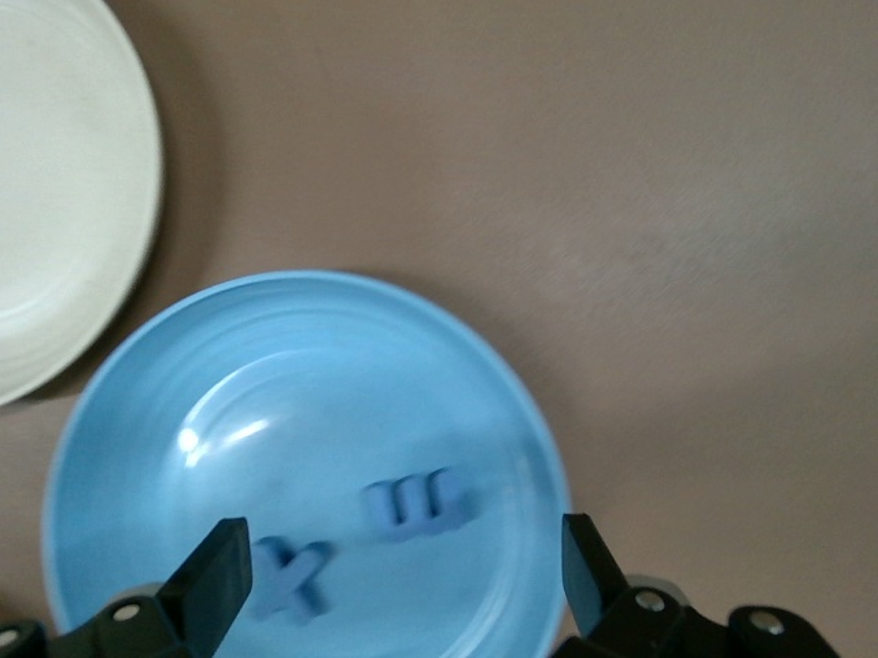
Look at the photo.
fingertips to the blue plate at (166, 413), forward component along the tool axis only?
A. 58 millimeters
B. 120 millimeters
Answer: A.
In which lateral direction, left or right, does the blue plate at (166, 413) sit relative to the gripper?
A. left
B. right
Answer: A.
